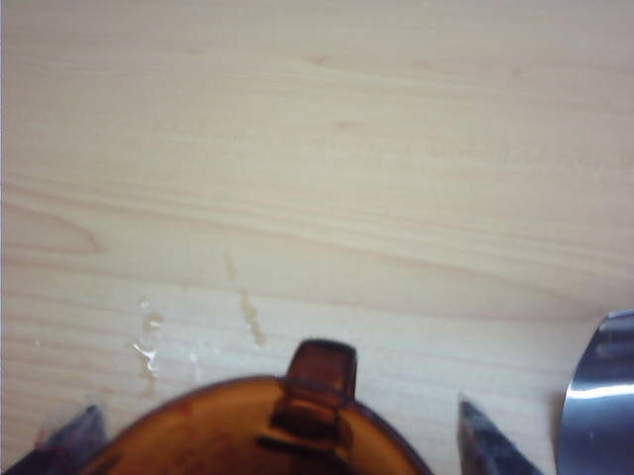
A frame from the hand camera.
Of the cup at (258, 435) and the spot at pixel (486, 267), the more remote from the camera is the spot at pixel (486, 267).
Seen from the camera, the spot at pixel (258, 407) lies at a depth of 8 centimetres.
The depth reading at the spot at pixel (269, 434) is 8 centimetres.
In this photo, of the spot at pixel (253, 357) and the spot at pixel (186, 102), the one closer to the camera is the spot at pixel (253, 357).
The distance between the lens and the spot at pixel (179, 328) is 16 centimetres.
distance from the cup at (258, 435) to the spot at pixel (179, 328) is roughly 9 centimetres
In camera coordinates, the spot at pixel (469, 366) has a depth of 14 centimetres.
